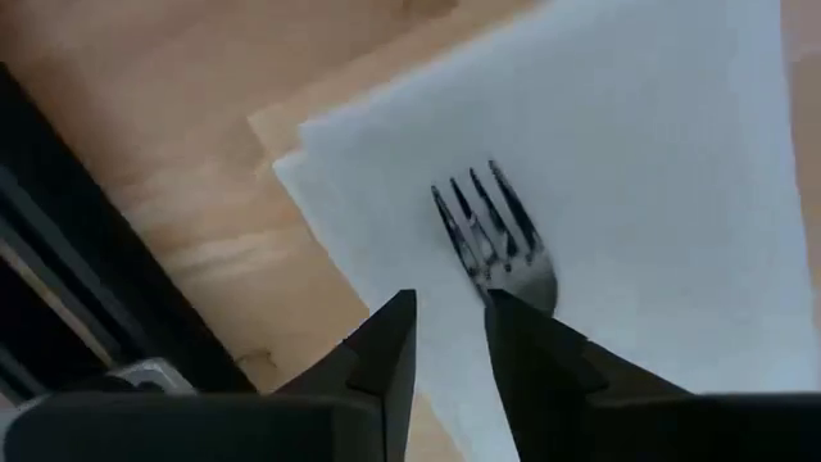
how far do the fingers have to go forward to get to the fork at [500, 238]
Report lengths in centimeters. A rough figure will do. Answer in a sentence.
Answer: In the pointing direction, the distance still to close between the jaws and the fork at [500, 238] is 2 centimeters.
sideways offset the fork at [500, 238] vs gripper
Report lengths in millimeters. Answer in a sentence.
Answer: The side offset from the fingertips to the fork at [500, 238] works out to 17 millimeters to the right.
